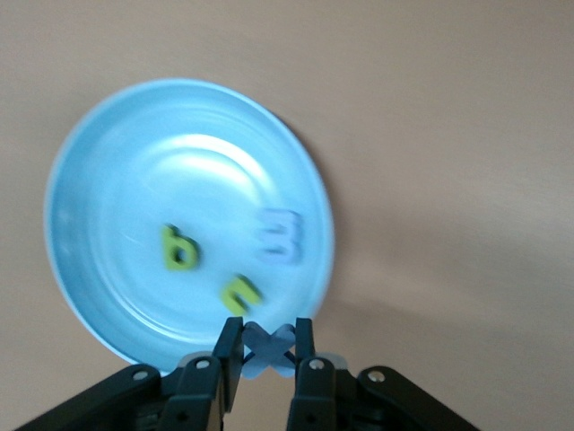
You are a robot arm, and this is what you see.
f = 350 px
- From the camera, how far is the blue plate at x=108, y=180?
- 9.8 in.
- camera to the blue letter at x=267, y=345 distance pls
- 5.8 in.
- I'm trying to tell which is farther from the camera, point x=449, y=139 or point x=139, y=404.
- Point x=449, y=139.
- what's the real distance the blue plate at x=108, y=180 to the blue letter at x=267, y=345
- 7.0 in.
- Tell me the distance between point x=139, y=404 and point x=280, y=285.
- 5.5 in.
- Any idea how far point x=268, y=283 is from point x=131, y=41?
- 7.7 in.
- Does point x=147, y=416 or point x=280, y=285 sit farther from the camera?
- Point x=280, y=285.
